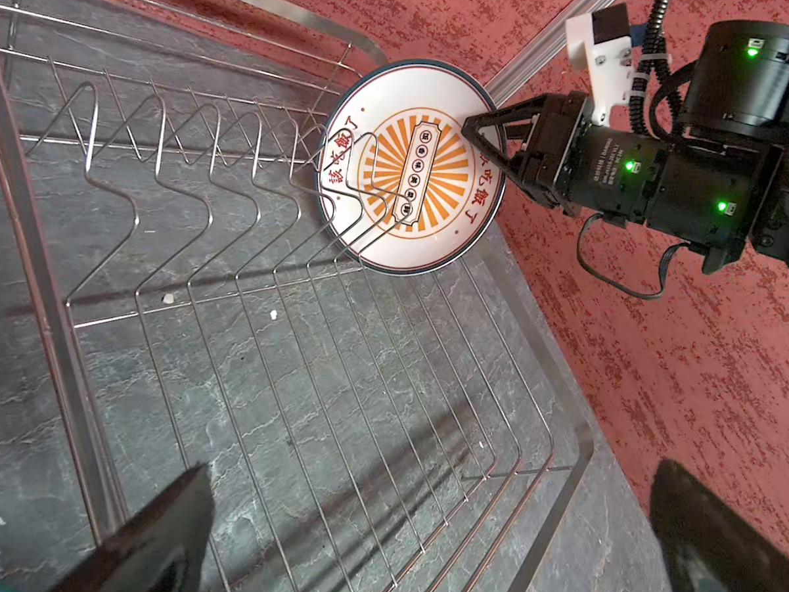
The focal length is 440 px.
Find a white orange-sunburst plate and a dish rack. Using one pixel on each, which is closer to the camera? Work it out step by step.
White orange-sunburst plate: at (417, 96), depth ≈ 40.2 cm
Dish rack: at (373, 406), depth ≈ 36.1 cm
Compare the depths: 36.1 < 40.2
Closer: dish rack
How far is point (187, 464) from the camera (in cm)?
24.6
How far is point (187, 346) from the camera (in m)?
0.278
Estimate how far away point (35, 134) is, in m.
0.278
